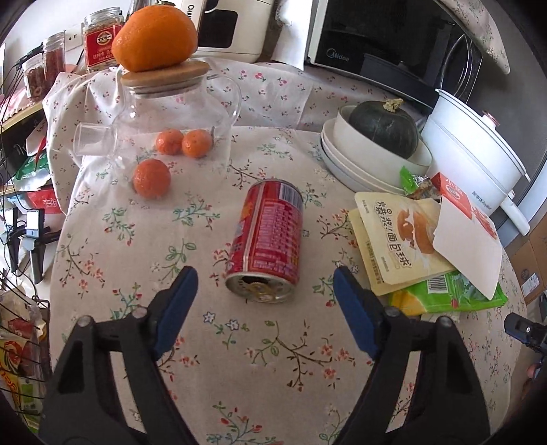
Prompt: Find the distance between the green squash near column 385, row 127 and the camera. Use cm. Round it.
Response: 20

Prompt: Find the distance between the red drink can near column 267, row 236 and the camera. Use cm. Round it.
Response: 14

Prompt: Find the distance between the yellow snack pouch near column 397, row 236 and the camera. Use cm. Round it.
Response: 16

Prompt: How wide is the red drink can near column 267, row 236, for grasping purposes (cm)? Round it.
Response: 5

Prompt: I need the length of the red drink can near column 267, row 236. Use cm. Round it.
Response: 10

